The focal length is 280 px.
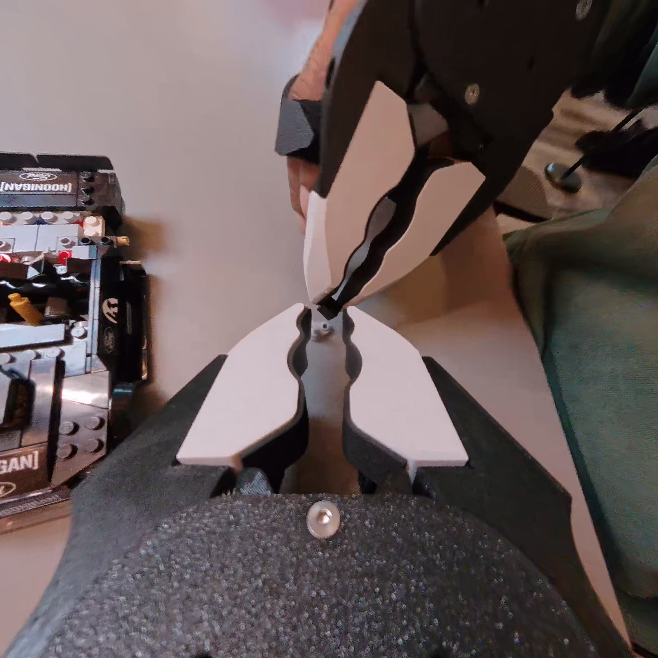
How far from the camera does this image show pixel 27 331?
11.3cm

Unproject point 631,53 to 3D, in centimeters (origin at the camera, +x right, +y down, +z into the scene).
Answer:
(24.7, -22.5, 22.6)

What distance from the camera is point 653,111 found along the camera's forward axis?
1918mm

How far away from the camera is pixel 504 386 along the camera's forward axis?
0.615ft

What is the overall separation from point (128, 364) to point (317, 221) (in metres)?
0.112

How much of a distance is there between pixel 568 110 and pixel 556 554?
3.214 meters

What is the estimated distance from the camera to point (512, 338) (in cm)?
20.5

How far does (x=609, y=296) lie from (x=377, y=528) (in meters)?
0.206

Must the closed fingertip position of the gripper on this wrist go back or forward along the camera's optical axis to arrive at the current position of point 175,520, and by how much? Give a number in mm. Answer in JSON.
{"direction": "back", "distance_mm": 95}

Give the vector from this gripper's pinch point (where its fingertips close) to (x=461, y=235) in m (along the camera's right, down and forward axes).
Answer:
(0.115, -0.071, 0.094)

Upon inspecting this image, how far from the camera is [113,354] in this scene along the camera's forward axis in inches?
4.81

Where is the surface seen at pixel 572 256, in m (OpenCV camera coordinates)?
(0.165, -0.049, 0.187)

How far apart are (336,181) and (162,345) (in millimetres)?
121

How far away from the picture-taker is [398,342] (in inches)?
3.96

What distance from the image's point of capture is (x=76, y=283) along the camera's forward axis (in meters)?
0.130

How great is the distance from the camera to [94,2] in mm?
248

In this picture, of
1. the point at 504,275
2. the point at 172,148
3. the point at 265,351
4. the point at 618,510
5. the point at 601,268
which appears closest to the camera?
the point at 265,351

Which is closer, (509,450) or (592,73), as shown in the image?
(509,450)

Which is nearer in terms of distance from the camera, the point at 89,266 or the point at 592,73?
the point at 89,266

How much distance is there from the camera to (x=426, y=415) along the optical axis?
7.4 cm

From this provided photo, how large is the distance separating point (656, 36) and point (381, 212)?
261mm

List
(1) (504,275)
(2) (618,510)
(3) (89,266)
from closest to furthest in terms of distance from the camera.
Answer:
(3) (89,266)
(2) (618,510)
(1) (504,275)

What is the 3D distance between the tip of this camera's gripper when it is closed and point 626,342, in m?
0.168

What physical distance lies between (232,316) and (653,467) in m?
0.234

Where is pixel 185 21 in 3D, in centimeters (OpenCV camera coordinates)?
(-13.9, -29.8, 26.8)

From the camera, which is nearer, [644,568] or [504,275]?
[644,568]

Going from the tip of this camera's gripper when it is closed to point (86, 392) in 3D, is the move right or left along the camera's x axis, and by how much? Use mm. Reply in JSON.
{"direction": "left", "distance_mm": 95}
